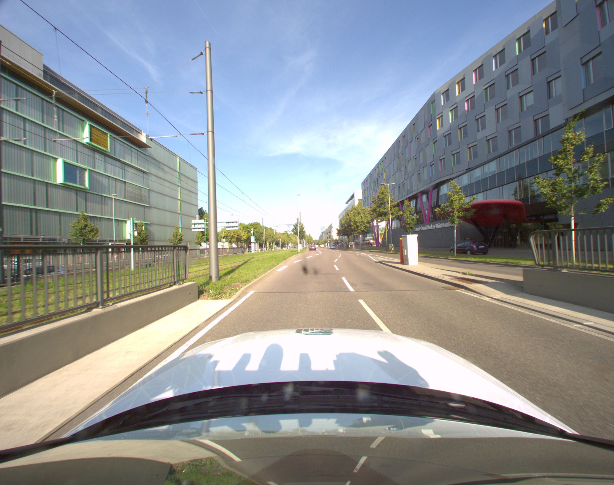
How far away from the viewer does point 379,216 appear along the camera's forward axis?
40.4 metres

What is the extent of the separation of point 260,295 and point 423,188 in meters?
48.5

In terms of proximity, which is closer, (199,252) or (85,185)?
(199,252)

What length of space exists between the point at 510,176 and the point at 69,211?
193 feet

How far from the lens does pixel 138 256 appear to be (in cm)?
456

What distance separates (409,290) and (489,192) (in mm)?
35335

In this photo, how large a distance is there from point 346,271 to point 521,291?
712 cm

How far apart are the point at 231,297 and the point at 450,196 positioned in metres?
21.4

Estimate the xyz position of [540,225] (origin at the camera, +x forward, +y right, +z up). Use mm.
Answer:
(27062, 26978, 1790)

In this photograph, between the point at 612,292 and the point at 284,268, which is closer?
the point at 612,292

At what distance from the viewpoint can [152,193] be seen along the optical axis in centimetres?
5055

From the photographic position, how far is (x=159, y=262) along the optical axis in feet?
16.9

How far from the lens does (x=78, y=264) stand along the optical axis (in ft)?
11.2

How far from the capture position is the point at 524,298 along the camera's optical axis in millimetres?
5840

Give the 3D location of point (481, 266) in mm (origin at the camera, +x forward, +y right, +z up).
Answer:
(12809, 9491, -1370)

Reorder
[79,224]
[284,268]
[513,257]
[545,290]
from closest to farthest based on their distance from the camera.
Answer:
[545,290]
[284,268]
[513,257]
[79,224]

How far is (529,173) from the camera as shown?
25396mm

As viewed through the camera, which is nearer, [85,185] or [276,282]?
[276,282]

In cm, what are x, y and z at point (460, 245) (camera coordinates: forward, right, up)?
(2320, 1508, -48)

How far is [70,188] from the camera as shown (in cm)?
3298

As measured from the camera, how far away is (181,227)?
2399 inches

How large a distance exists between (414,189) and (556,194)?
41.0m

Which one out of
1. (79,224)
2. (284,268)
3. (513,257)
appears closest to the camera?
(284,268)
